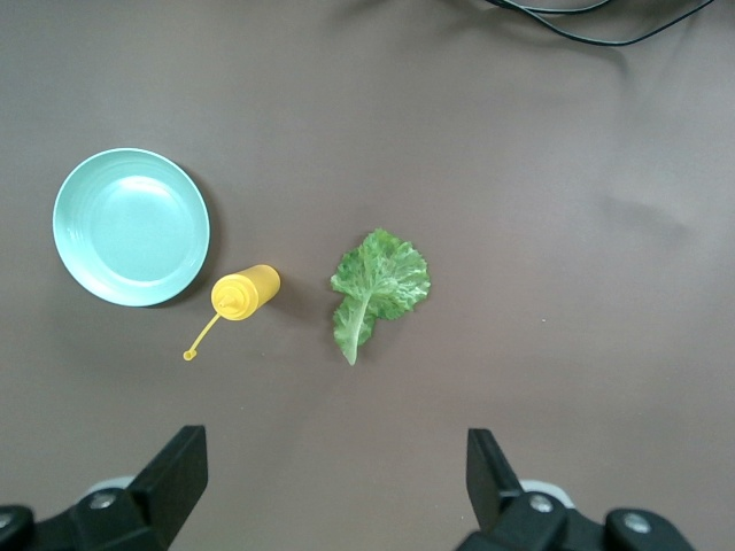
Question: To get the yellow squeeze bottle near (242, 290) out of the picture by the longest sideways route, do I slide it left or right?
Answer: right

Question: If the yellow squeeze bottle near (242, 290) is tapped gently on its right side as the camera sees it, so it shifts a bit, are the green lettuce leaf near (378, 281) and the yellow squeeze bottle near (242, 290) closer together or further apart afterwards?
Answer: further apart

